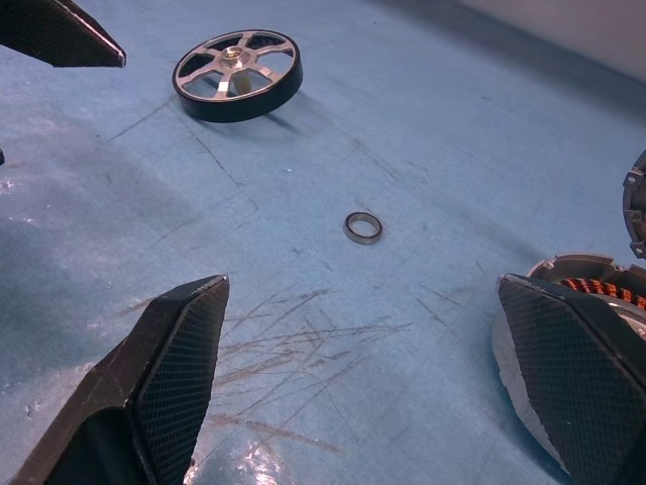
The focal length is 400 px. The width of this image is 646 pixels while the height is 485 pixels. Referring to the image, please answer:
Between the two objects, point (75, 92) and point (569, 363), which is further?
point (75, 92)

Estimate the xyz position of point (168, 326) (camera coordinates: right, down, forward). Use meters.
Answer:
(-0.027, 0.015, 0.072)

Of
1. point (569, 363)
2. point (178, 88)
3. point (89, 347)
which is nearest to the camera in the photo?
point (569, 363)

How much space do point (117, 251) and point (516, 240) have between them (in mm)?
212

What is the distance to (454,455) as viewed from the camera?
0.15 meters

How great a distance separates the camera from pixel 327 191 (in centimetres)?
23.1

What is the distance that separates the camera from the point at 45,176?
0.667 feet

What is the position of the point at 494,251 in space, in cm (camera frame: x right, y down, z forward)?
(9.7, 0.5, 22.2)

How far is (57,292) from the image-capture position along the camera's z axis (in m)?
0.16

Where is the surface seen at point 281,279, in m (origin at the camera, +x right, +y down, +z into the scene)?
(-0.018, 0.017, 0.187)

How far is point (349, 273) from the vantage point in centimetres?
19.6

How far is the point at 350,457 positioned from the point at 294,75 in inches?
8.50

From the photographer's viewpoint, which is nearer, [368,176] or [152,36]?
[368,176]

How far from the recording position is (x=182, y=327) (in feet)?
0.24

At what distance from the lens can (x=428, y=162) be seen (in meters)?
0.27

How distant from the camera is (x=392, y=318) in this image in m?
0.18

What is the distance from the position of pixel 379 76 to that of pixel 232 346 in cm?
26.6

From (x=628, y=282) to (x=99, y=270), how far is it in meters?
0.24

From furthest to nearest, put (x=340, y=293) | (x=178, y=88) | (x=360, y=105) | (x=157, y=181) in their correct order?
(x=360, y=105) > (x=178, y=88) > (x=157, y=181) > (x=340, y=293)

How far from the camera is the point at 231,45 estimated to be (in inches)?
10.81

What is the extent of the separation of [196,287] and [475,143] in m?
0.26
